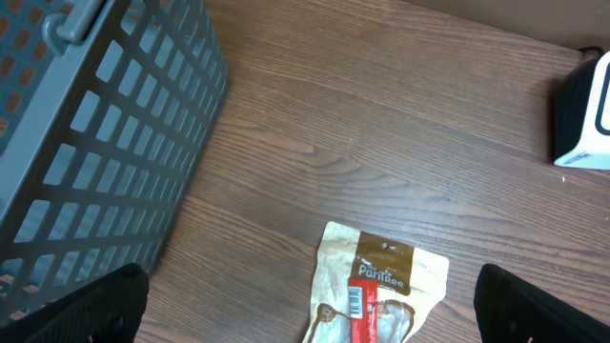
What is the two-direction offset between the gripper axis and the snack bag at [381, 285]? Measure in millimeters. right 87, down 200
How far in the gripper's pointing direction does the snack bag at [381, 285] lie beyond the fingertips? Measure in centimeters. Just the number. 19
